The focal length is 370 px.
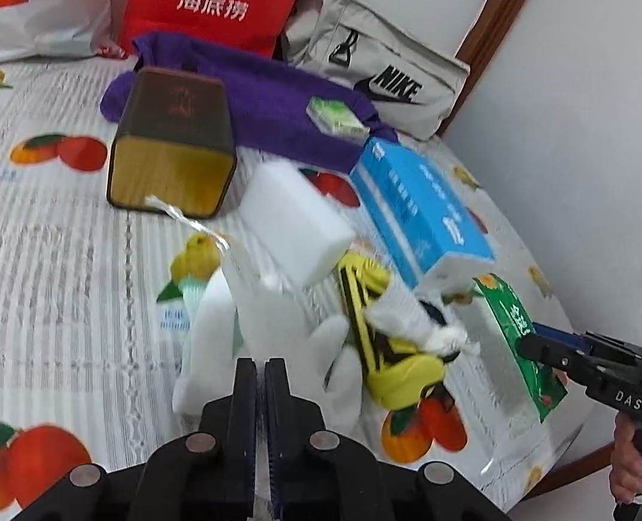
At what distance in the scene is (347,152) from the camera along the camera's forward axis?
0.38 meters

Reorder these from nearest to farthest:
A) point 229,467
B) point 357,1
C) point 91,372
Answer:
point 229,467, point 91,372, point 357,1

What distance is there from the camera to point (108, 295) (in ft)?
0.59

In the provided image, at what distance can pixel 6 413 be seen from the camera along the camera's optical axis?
111mm

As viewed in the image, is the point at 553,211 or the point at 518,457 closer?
the point at 518,457

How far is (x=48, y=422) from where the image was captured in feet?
0.40

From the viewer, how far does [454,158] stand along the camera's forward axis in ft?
2.26

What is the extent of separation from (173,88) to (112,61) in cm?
22.3

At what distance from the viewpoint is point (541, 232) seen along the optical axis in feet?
2.23

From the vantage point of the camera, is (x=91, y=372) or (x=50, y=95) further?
(x=50, y=95)

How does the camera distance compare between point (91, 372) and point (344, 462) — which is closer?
point (344, 462)

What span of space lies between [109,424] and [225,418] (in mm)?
94

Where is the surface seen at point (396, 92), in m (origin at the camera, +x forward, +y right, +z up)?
(0.554, 0.133, 0.274)

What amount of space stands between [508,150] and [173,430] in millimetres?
829

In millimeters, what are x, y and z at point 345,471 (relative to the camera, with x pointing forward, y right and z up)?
(69, 7, -44)

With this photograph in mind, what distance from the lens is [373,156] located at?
1.191 ft

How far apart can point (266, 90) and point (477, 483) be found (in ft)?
1.63

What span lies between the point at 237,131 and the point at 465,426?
1.058 ft

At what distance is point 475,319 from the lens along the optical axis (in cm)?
33.9

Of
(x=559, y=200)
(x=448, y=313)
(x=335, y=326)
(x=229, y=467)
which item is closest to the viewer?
(x=229, y=467)

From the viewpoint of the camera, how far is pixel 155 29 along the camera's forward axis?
1.273 feet

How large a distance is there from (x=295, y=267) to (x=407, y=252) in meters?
0.12

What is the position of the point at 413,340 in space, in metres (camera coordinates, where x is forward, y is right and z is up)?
(0.229, 0.061, -0.050)
